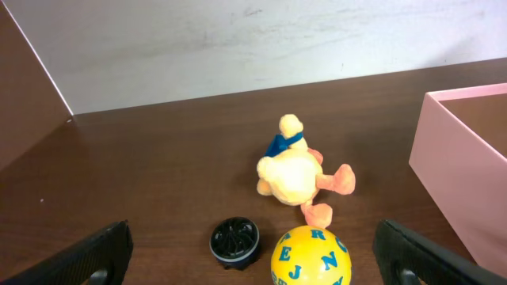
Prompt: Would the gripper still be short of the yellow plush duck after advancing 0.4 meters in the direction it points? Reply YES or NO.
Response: NO

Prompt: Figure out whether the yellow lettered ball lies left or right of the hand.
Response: right

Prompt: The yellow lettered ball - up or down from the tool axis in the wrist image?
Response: down

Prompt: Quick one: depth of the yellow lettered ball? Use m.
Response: 0.206

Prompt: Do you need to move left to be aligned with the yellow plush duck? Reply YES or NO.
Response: NO

